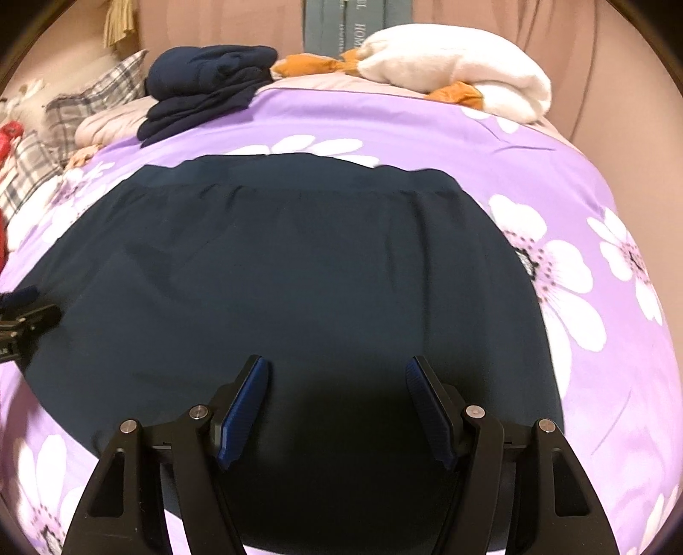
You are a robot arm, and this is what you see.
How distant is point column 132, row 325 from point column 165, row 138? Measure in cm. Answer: About 47.0 cm, straight-line.
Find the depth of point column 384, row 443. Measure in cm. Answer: About 10.5 cm.
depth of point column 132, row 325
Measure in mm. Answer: About 138 mm.
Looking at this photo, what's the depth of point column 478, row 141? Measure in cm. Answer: Maybe 35.6 cm.
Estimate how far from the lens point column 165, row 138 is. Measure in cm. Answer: Its depth is about 38.4 cm.
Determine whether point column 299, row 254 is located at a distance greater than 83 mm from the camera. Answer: yes
